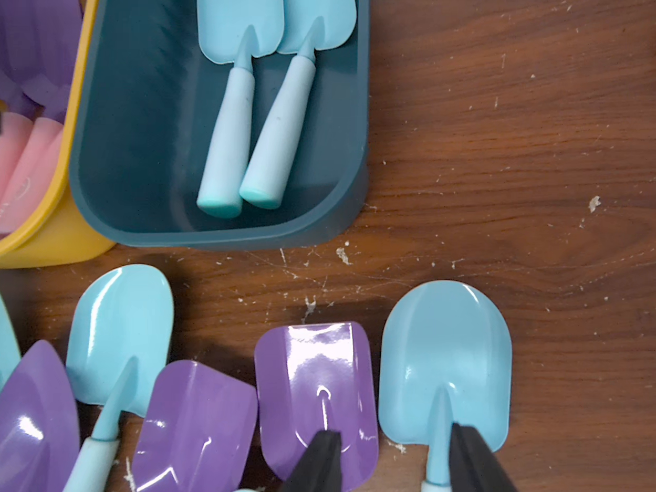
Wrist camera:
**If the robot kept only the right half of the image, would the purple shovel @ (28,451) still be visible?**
no

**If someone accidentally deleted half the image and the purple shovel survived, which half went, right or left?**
right

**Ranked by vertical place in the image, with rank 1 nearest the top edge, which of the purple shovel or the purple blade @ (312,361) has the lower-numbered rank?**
the purple blade

